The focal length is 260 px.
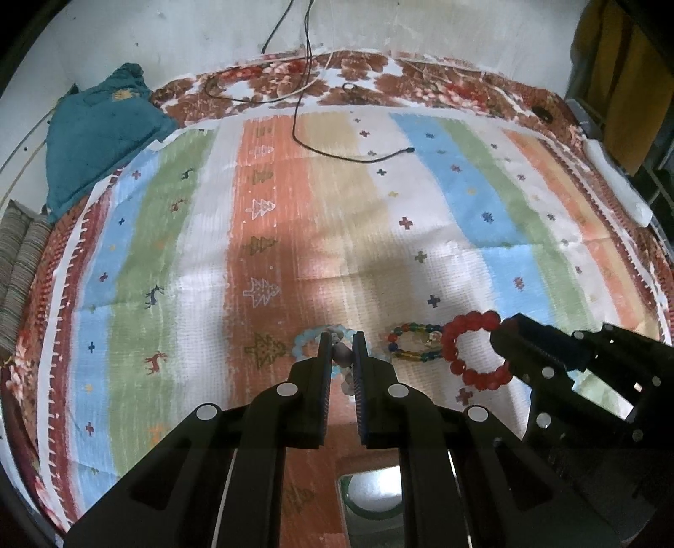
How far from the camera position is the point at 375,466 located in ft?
0.517

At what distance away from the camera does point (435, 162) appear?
406 millimetres

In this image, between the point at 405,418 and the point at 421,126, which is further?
the point at 421,126

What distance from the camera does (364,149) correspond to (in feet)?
1.342

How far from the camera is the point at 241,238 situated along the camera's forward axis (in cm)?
30.7

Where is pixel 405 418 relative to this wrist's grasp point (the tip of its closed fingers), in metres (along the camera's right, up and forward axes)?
(0.019, -0.006, -0.065)

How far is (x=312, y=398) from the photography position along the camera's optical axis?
0.255ft

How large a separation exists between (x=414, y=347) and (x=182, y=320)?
0.255m

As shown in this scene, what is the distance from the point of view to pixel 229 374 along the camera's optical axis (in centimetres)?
22.5

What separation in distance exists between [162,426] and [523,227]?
22.17 inches

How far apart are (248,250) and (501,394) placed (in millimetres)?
337

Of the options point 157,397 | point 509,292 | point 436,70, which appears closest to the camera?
point 157,397

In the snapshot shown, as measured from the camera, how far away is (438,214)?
342 mm

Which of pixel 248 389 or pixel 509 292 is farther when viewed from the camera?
pixel 509 292

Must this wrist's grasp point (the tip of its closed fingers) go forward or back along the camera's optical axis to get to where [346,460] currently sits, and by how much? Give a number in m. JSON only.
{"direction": "forward", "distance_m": 0.065}

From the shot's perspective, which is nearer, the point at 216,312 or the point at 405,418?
the point at 405,418

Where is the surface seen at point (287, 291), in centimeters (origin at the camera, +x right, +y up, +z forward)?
(-5.9, -1.5, 27.8)

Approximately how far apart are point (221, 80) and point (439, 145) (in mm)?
642

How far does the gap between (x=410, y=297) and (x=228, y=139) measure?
1.427 feet

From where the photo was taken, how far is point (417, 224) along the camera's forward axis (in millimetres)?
331

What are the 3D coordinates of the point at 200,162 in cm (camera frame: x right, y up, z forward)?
(-25.3, 20.8, 38.3)

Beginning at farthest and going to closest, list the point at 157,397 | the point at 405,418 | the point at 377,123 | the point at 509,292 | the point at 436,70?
1. the point at 436,70
2. the point at 377,123
3. the point at 509,292
4. the point at 157,397
5. the point at 405,418

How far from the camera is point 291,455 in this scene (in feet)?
0.627

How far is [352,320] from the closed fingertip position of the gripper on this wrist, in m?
0.138

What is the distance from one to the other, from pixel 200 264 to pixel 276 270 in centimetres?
9.8

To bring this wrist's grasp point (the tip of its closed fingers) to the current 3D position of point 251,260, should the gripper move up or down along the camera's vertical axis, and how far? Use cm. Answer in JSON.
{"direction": "up", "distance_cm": 5.6}

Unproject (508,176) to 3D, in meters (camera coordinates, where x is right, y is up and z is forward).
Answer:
(0.338, 0.205, 0.417)
